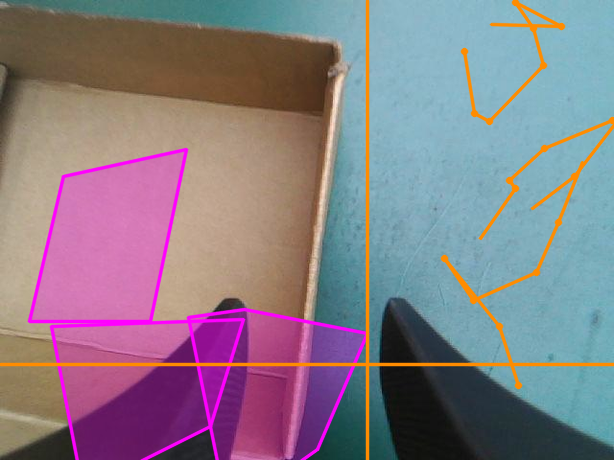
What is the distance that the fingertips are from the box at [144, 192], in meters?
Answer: About 0.232m
